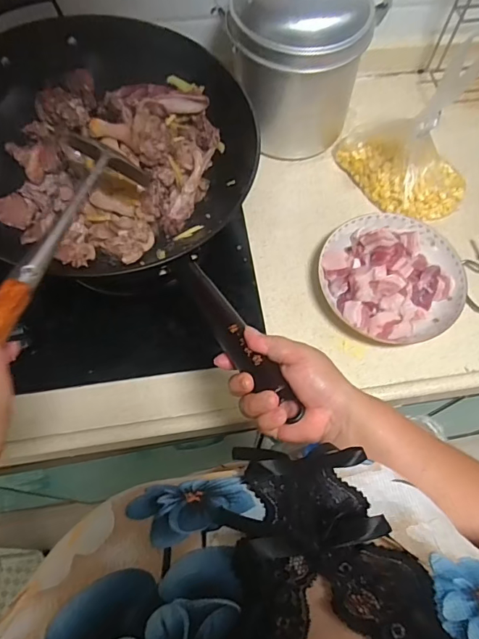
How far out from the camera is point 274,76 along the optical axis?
65.5 cm

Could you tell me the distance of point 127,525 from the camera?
0.851 feet

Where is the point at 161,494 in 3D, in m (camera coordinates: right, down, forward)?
(-0.050, 0.111, 0.282)

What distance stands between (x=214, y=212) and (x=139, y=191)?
10.5cm

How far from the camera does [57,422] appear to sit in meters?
0.553

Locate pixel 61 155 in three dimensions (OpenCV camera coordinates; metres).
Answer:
(-0.229, -0.209, 0.606)

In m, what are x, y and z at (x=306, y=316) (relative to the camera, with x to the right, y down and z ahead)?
(0.094, -0.003, 0.629)

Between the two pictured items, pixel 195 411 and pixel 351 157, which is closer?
pixel 195 411

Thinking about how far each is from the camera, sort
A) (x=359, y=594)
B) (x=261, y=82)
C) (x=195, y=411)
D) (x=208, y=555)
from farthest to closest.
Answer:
(x=261, y=82)
(x=195, y=411)
(x=208, y=555)
(x=359, y=594)

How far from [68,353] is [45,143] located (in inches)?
10.79

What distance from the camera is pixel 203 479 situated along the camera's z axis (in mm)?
299

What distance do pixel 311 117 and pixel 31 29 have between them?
0.385 m

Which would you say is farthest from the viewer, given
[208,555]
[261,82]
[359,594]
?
[261,82]

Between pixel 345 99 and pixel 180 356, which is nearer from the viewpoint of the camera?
pixel 180 356

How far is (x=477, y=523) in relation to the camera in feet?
1.101

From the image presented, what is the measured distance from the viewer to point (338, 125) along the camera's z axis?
0.752 meters

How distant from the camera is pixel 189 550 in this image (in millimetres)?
240

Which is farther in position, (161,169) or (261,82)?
(261,82)

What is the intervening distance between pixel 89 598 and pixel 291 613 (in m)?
0.099

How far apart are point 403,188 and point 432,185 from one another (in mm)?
47

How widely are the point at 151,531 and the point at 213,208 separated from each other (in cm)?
43.0

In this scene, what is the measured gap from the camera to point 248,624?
19.6 centimetres

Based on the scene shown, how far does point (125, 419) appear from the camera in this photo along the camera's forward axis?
1.852 ft
